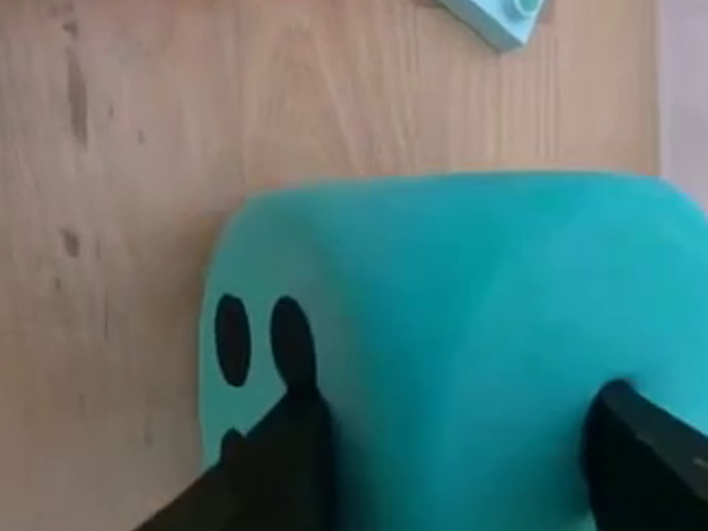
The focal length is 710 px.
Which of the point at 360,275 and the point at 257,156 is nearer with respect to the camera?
the point at 360,275

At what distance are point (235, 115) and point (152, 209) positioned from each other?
0.022 meters

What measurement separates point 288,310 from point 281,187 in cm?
3.6

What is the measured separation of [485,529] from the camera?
3.47 inches

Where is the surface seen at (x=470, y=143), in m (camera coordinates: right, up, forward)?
(0.026, 0.027, 0.156)

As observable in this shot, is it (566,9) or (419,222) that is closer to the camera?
(419,222)

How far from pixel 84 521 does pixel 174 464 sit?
0.058 ft

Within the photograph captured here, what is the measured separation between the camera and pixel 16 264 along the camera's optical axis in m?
0.115

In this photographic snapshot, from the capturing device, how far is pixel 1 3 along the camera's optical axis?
110 mm

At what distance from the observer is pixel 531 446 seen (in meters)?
0.091

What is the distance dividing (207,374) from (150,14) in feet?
0.204

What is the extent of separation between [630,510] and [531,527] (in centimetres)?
1.4

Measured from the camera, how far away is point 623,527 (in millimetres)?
84

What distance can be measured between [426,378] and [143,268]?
0.061 meters

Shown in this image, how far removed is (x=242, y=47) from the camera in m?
0.128

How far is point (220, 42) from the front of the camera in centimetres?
12.6

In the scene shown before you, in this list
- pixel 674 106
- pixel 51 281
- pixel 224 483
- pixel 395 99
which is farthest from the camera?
pixel 674 106

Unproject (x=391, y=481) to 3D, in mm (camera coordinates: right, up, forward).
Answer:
(5, -27, 86)

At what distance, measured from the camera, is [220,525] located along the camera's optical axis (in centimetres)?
6.3

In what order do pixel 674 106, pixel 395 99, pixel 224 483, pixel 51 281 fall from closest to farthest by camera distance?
pixel 224 483, pixel 51 281, pixel 395 99, pixel 674 106

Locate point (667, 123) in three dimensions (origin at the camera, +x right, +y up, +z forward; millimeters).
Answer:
(84, 38, 187)

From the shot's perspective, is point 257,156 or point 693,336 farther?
point 257,156

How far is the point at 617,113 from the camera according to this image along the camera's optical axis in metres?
0.177
